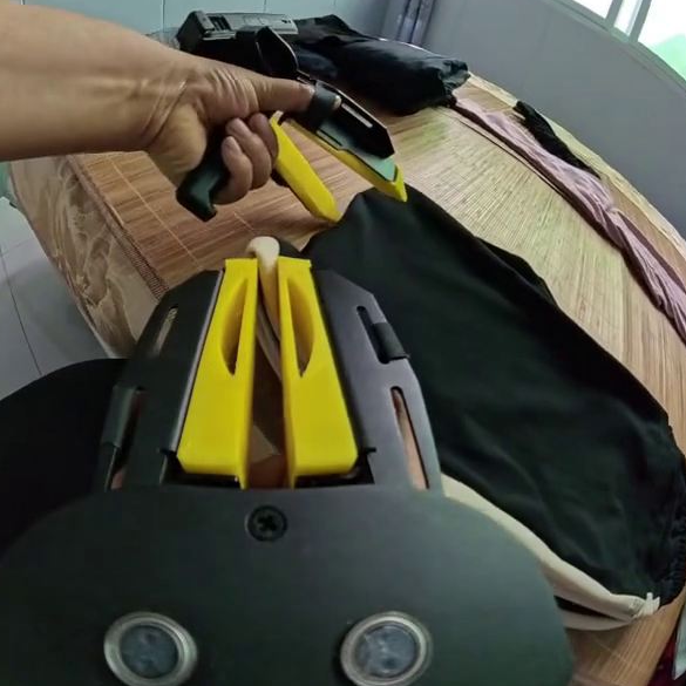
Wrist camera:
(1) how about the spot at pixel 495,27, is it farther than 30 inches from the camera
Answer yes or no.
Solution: Yes
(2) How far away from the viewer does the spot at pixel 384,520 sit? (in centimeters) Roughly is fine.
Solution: 5 centimeters
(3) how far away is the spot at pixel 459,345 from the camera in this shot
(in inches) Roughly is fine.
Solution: 11 inches
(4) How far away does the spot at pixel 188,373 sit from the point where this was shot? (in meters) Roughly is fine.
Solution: 0.07 meters
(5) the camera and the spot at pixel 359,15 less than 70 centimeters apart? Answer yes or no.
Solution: No
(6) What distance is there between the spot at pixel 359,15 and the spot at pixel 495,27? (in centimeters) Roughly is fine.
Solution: 93 centimeters
